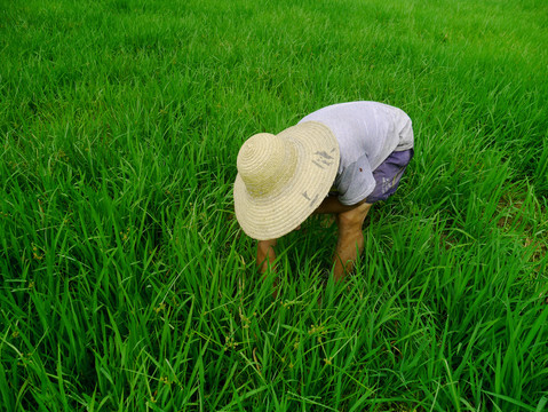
Query: For a 3 feet opening, is the white t-shirt @ (x=363, y=142) narrow enough?
Result: Yes
Query: Find the real distance, not the image one, between the straw hat @ (x=284, y=179) and the purple shorts @ (x=389, y=175). Use feet.
Result: 2
Query: Would a 1 foot slot accommodate the straw hat @ (x=284, y=179) widthwise?
Result: No
Query: In this picture, how far from the camera is the purple shorts @ (x=389, y=175) in feet?
Result: 6
Query: Could you estimate how far the white t-shirt @ (x=363, y=142) is from the camera in feet?
Result: 5
